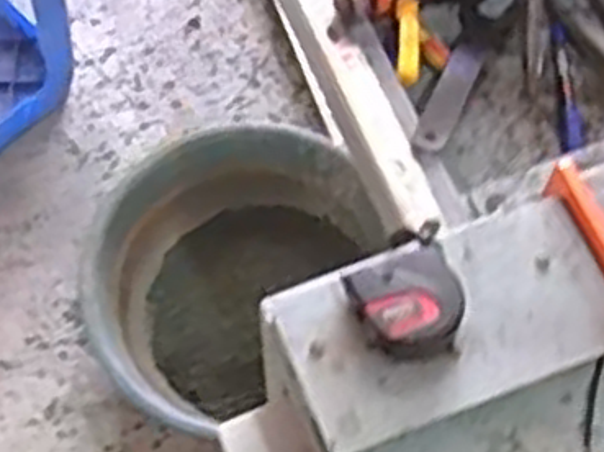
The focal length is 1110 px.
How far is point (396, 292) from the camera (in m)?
0.67
